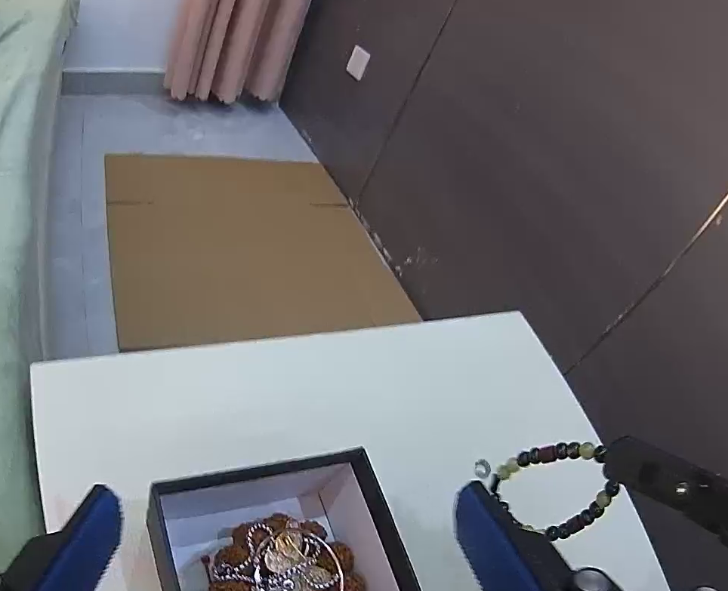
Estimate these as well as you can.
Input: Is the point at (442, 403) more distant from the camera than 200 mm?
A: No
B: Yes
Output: B: Yes
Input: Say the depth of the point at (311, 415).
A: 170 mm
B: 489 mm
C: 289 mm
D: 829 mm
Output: C: 289 mm
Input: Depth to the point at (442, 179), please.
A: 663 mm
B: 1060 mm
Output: B: 1060 mm
